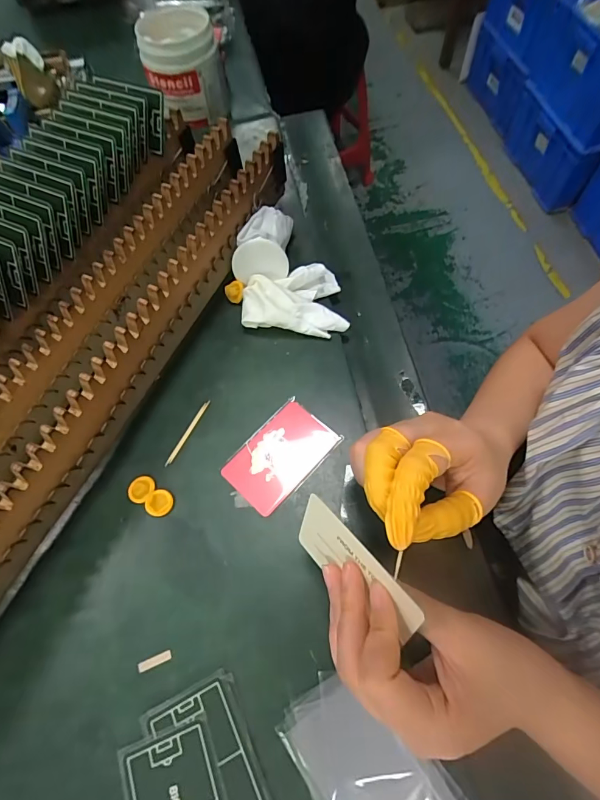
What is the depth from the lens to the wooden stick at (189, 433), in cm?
34.3
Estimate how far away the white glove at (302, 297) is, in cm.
38.2
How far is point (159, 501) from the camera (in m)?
0.316
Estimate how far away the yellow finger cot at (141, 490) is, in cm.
32.4
